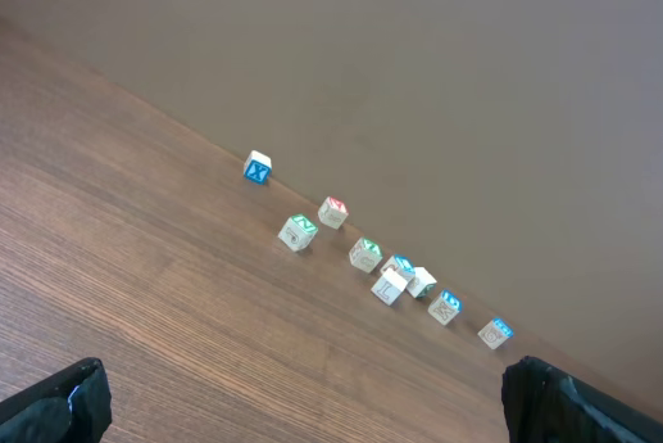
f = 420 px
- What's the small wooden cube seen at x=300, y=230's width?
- 38 mm
